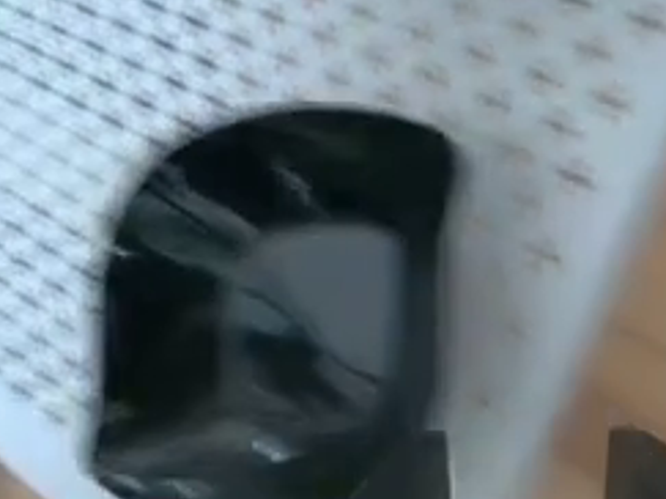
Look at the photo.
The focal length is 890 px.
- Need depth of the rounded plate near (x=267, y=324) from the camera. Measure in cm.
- Around 17.1cm.
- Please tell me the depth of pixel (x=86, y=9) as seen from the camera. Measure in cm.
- Around 25.4cm.
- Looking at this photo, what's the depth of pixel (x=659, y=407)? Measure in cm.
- Around 28.5cm.
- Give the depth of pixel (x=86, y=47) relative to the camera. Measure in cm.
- Around 25.3cm.
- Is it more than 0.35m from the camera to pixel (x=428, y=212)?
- No.
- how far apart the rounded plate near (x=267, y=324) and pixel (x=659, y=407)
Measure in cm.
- Around 17.1cm.
